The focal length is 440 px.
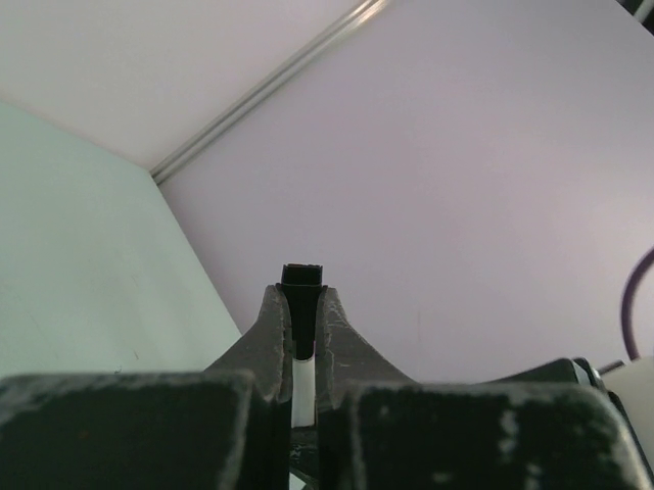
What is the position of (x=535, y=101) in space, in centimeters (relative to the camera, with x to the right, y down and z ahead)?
(38.8, -26.7, 82.5)

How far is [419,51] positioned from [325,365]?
928 millimetres

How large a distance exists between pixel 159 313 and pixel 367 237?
41.1 centimetres

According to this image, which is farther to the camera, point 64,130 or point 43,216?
point 64,130

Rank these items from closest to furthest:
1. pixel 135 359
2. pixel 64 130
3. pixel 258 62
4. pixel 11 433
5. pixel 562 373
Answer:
pixel 11 433 < pixel 562 373 < pixel 135 359 < pixel 64 130 < pixel 258 62

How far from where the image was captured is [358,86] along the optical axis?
912mm

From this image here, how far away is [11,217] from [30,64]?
0.276 meters

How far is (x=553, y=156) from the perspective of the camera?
80.5 cm

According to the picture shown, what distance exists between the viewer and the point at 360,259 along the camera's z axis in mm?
862

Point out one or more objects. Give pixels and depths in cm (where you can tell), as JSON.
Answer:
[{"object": "white pen barrel", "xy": [304, 392]}, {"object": "purple cable", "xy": [646, 261]}, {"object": "black pen cap", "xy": [301, 274], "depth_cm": 14.1}]

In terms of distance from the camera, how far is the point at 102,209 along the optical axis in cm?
68.7

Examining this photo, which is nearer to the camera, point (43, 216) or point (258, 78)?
point (43, 216)

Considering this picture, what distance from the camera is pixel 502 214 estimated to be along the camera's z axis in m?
0.812

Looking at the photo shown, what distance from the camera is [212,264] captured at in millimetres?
933

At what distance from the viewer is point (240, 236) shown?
3.045ft

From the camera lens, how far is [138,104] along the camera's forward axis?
803 mm

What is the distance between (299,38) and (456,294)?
0.602m

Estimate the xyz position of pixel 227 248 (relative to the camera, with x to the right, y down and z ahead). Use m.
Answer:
(-0.213, 0.008, 0.931)
